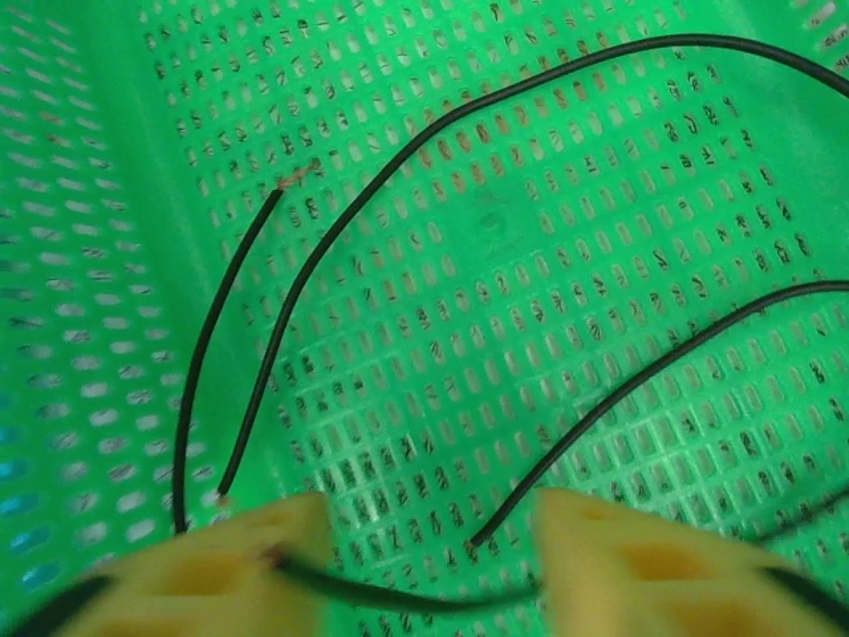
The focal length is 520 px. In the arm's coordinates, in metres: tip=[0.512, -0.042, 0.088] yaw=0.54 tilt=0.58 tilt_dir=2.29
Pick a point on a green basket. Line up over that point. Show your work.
Green basket: at (80, 159)
Spot straight below the gripper: (456, 464)
Offset right in the picture ≈ -0.107 m
Offset up in the picture ≈ 0.090 m
Picture right, in the arm's axes = (cos(yaw), sin(yaw)) = (cos(0.54), sin(0.54)) = (0.858, 0.514)
Picture up, in the arm's axes = (-sin(yaw), cos(yaw)) = (-0.514, 0.858)
Move = offset right · picture right + offset up · picture up = -0.107 · (0.858, 0.514) + 0.090 · (-0.514, 0.858) = (-0.138, 0.022) m
New position = tip + move = (0.512, -0.042) + (-0.138, 0.022) = (0.374, -0.020) m
Length of the move = √((-0.138)² + 0.022²) = 0.140 m
Lined up to begin with (within 0.02 m)? 0.140 ≥ 0.02, so no
